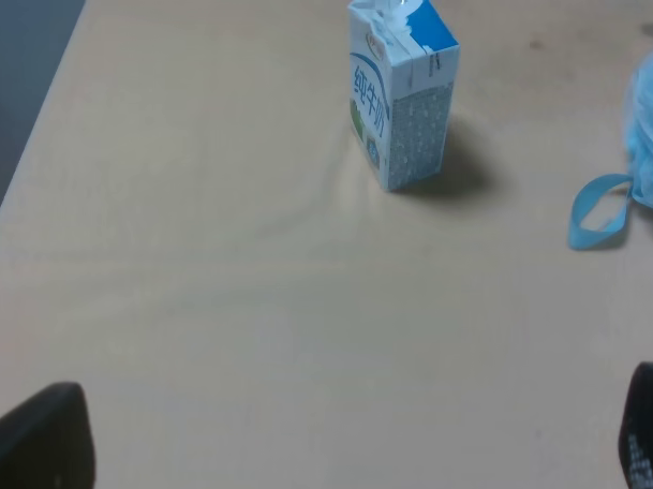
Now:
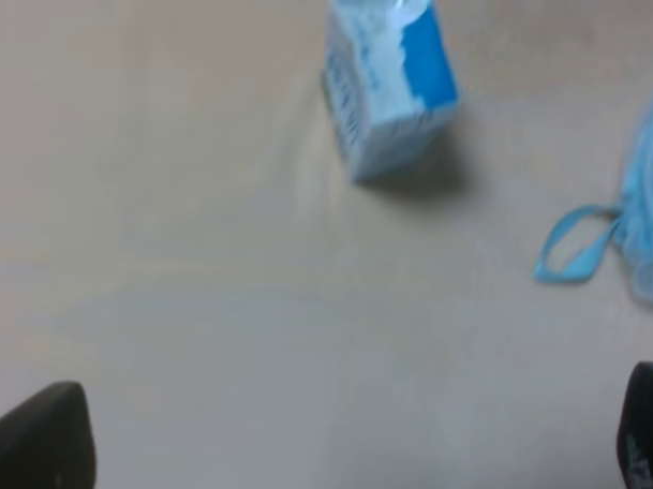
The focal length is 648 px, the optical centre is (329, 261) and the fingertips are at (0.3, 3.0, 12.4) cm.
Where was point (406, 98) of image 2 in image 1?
[416, 48]
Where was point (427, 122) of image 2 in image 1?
[436, 69]
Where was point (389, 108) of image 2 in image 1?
[404, 55]
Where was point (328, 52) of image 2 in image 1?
[353, 71]
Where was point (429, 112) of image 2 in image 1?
[436, 53]
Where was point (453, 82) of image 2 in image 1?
[452, 37]
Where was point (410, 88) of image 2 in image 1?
[418, 44]
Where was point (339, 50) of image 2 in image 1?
[360, 54]
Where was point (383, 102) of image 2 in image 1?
[398, 52]
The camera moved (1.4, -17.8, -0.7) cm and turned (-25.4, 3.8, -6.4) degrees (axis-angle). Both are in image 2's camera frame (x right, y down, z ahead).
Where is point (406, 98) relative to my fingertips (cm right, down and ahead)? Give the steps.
Match in image 1: (416, 48)
Lens distortion: small
Without the rotation = (416, 48) rotated by (25.4, -3.8, 6.4) degrees = (441, -337)
Disparity in y = -337 - 98 = -435 px
Pixels from centre = -337 - 261 = -598 px
Depth = (focal length * move down - pixels from centre * move ahead) / disparity = (648 * (-17.8) - (-598) * (-0.7)) / (-435) = (-11534.4 - 418.6) / (-435) = -11953 / (-435) = 27.5 cm
Right of the camera = (x - centre x) * depth / focal length = (406 - 329) * 27.5 / 648 = 3.3 cm
Down from the camera = (y - centre y) * depth / focal length = (98 - 261) * 27.5 / 648 = -6.9 cm
From the fingertips = (right, down, depth) - fingertips = (3.3, -6.9, 27.5) - (0.3, 3.0, 12.4) = (3.0, -9.9, 15.1) cm
Between the fingers? no
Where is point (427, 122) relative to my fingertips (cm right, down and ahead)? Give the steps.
Match in image 1: (436, 69)
Lens distortion: small
Without the rotation = (436, 69) rotated by (25.4, -3.8, 6.4) degrees = (460, -298)
Disparity in y = -298 - 122 = -420 px
Pixels from centre = -298 - 261 = -559 px
Depth = (focal length * move down - pixels from centre * move ahead) / disparity = (648 * (-17.8) - (-559) * (-0.7)) / (-420) = (-11534.4 - 391.3) / (-420) = -11925.7 / (-420) = 28.4 cm
Right of the camera = (x - centre x) * depth / focal length = (427 - 329) * 28.4 / 648 = 4.3 cm
Down from the camera = (y - centre y) * depth / focal length = (122 - 261) * 28.4 / 648 = -6.1 cm
From the fingertips = (right, down, depth) - fingertips = (4.3, -6.1, 28.4) - (0.3, 3.0, 12.4) = (4.0, -9.1, 16.0) cm
Between the fingers? no
